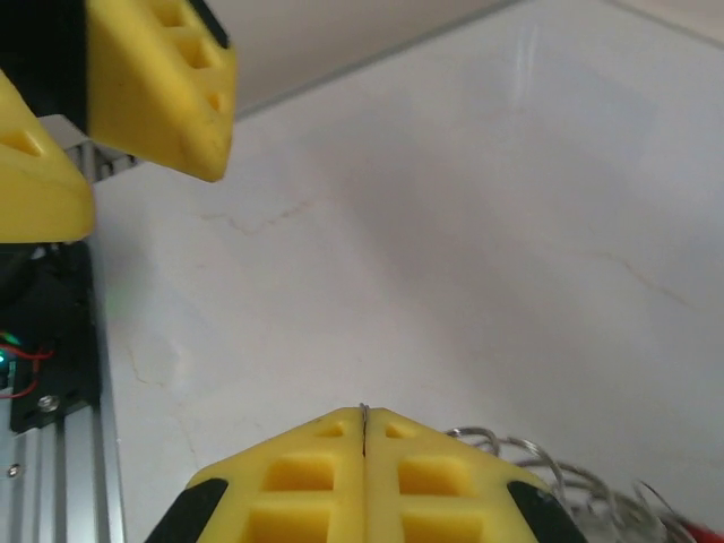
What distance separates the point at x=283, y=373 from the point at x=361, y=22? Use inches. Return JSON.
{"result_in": 21.9}
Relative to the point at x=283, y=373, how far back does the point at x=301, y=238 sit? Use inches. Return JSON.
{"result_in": 3.3}
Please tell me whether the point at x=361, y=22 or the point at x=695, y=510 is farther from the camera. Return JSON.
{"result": "point at x=361, y=22"}
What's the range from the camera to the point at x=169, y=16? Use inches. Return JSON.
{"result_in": 4.7}
